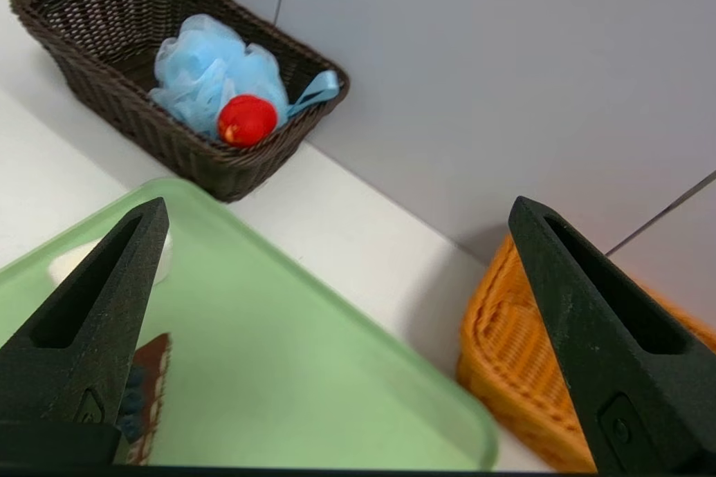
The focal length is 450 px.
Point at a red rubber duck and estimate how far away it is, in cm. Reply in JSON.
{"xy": [247, 118], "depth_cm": 35.3}
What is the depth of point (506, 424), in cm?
36.7
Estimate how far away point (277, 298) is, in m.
0.396
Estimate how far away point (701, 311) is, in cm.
38.8
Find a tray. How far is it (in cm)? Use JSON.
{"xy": [302, 391], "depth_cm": 34.8}
